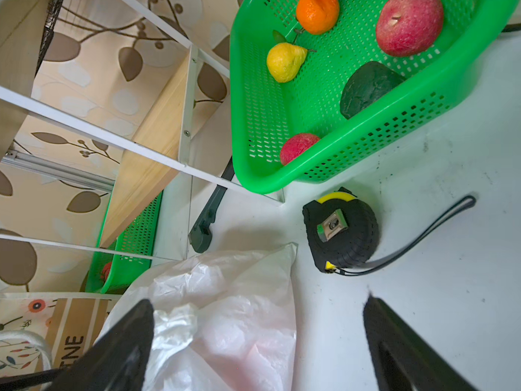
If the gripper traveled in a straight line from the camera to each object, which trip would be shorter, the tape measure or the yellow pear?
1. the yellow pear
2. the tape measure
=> 2
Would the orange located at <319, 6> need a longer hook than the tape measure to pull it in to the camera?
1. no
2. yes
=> 2
